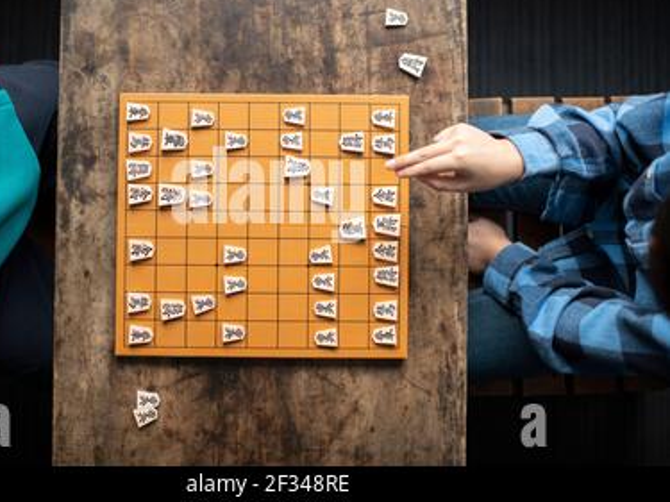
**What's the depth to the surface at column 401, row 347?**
approx. 1.51 m

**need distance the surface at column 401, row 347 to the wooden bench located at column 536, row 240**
approx. 0.33 m

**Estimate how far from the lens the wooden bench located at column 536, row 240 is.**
approx. 1.71 m

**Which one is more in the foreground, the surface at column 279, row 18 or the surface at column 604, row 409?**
the surface at column 279, row 18

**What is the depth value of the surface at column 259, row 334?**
approx. 1.51 m

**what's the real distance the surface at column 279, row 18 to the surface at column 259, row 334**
approx. 0.41 m

